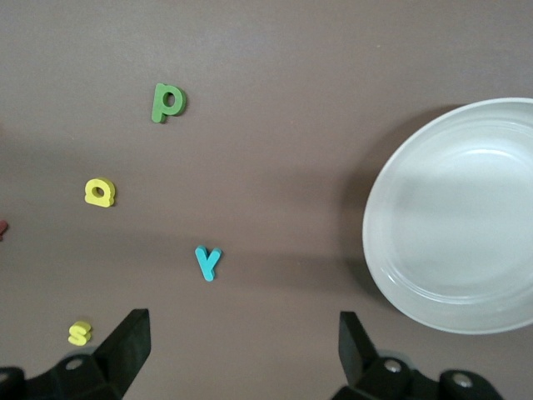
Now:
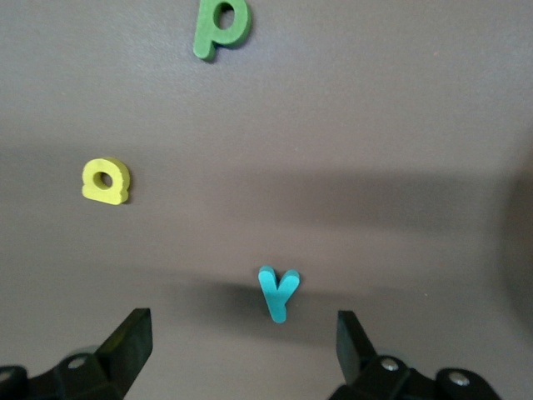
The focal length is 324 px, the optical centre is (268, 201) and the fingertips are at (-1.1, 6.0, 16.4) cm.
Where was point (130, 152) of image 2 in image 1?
[114, 174]
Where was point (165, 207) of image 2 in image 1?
[137, 209]
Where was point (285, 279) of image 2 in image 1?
[213, 253]
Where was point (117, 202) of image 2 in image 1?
[106, 206]
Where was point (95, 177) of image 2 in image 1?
[93, 190]
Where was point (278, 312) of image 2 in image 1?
[208, 274]
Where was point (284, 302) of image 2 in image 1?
[212, 267]
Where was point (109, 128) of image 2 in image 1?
[101, 159]
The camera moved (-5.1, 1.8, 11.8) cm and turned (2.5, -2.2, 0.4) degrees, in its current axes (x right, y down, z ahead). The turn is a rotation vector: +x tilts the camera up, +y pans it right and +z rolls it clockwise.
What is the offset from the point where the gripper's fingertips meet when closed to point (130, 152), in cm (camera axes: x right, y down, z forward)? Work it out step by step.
Match in image 1: (114, 174)
Lens distortion: small
Without the rotation = (114, 174) rotated by (-2.5, 2.2, -0.4) degrees = (129, 190)
Shift in y = 190 - 152 = 38 px
Pixels from centre = 190 - 201 = -11 px
Depth = (focal length * move down - pixels from centre * move ahead) / shift = (324 * 1.8 - (-11) * 11.8) / 38 = (583.2 - (-129.8)) / 38 = 713 / 38 = 18.8 cm
Right of the camera = (x - centre x) * depth / focal length = (130 - 268) * 18.8 / 324 = -8.0 cm
Down from the camera = (y - centre y) * depth / focal length = (152 - 201) * 18.8 / 324 = -2.8 cm
From the fingertips = (right, down, depth) - fingertips = (-8.0, -2.8, 18.8) - (-1.1, 6.0, 16.4) = (-6.9, -8.8, 2.4) cm
Between the fingers? no
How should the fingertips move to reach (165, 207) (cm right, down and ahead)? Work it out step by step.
Match in image 1: (137, 209)
Lens distortion: small
Without the rotation = (137, 209) rotated by (-2.5, 2.2, -0.4) degrees = (151, 224)
Shift in y = 224 - 207 = 17 px
Pixels from centre = 224 - 201 = 23 px
Depth = (focal length * move down - pixels from centre * move ahead) / shift = (324 * 1.8 - 23 * 11.8) / 17 = (583.2 - 271.4) / 17 = 311.8 / 17 = 18.3 cm
Right of the camera = (x - centre x) * depth / focal length = (165 - 268) * 18.3 / 324 = -5.8 cm
Down from the camera = (y - centre y) * depth / focal length = (207 - 201) * 18.3 / 324 = 0.3 cm
From the fingertips = (right, down, depth) - fingertips = (-5.8, 0.3, 18.3) - (-1.1, 6.0, 16.4) = (-4.7, -5.7, 1.9) cm
Between the fingers? no
